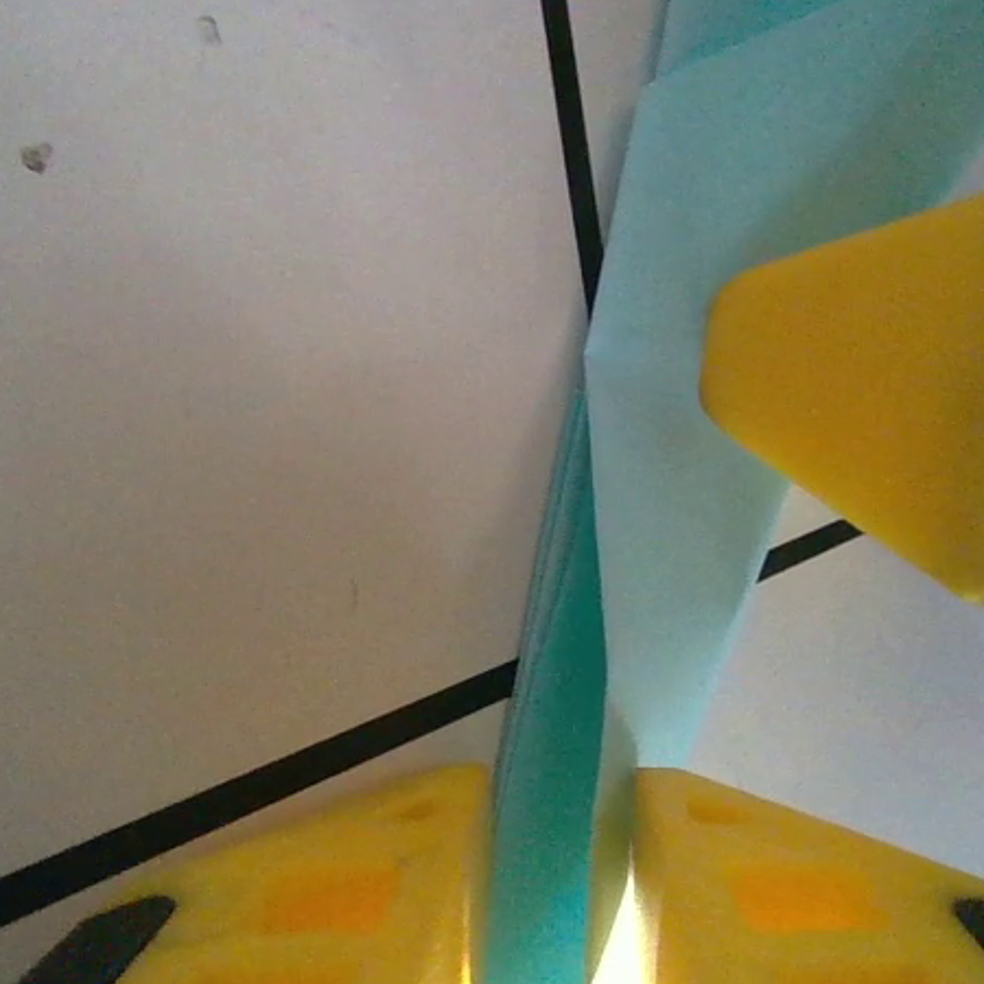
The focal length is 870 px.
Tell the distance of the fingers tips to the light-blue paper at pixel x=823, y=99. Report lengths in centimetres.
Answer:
10.3 cm
